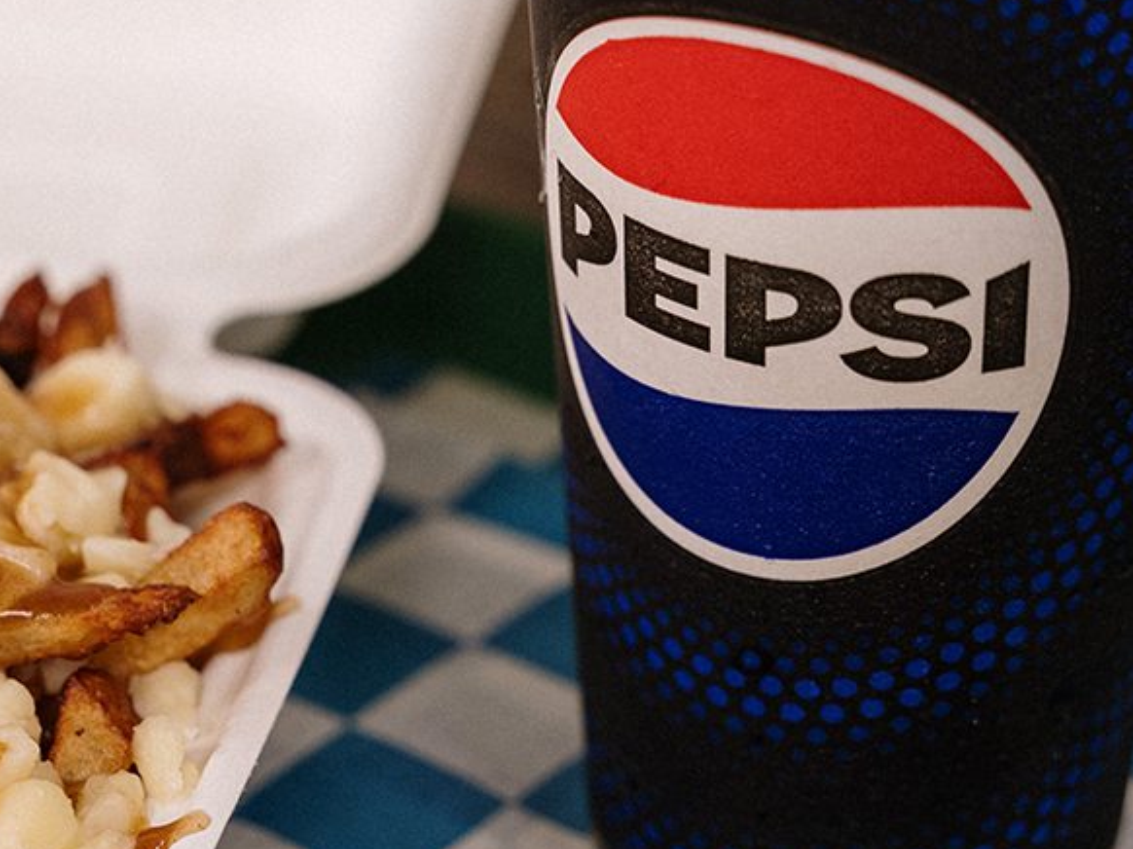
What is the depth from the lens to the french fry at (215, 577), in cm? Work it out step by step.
Edges: (243, 504), (130, 678)
True size parallel to the image plane ≈ 2.5 cm
Size in the image = √((243 - 130)² + (678 - 504)²) = 207 px
Focal length ≈ 4990 px
Depth = focal length × true size / size in the image = 4990 × 2.5 / 207 = 60.3 cm
